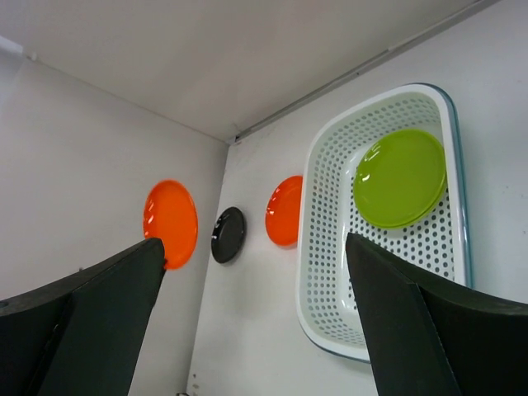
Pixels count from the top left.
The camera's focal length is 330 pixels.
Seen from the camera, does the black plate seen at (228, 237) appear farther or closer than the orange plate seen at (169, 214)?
Farther.
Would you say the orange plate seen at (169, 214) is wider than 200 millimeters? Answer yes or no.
No.
